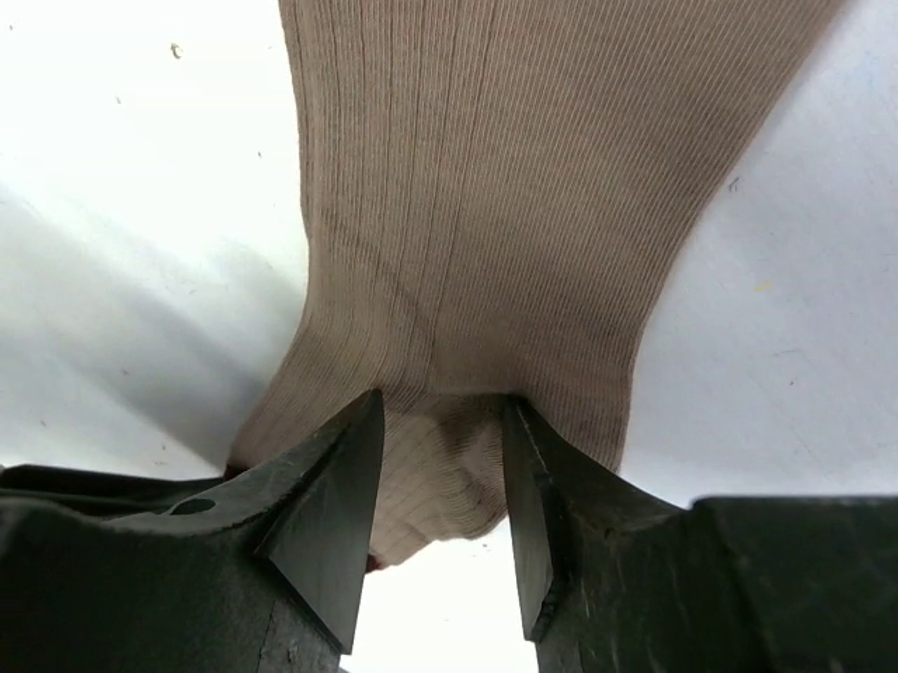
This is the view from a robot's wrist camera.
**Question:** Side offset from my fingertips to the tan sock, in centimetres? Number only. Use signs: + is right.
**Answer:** 1.6

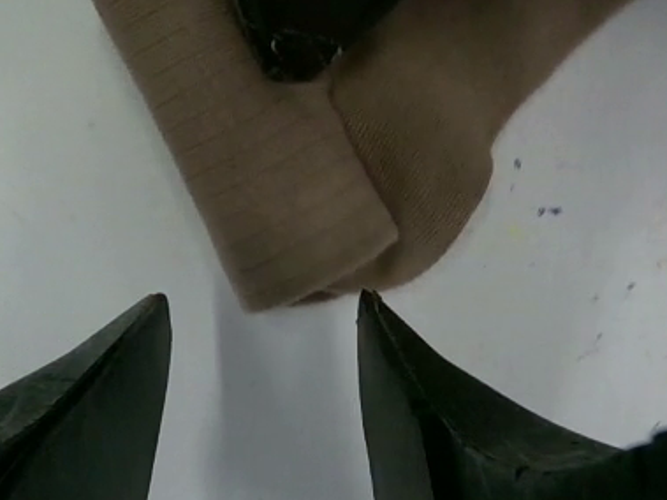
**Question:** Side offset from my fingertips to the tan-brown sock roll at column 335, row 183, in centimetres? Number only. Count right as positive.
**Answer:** 1.6

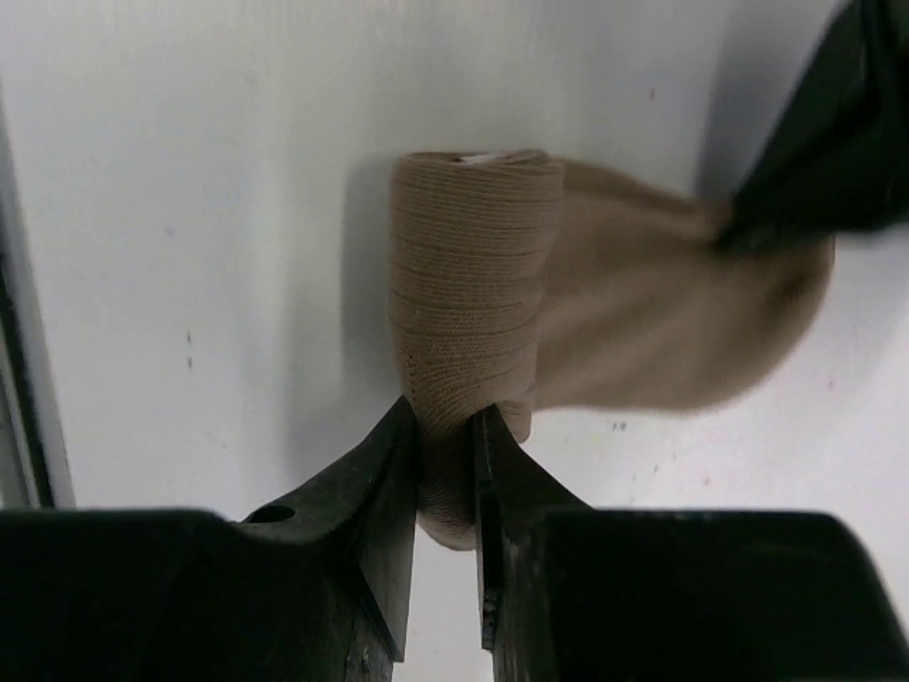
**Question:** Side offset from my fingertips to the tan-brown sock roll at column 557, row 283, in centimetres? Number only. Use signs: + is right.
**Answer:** 3.2

